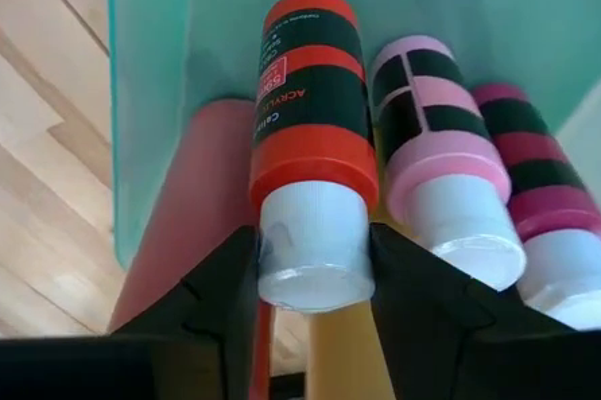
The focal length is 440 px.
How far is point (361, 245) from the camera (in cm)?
9.5
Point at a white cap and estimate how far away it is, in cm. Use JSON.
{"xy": [315, 279], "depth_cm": 9.0}
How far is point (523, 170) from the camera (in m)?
0.141
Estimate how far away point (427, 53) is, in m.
0.158
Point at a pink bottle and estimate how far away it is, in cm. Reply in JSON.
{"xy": [445, 177], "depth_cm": 12.0}
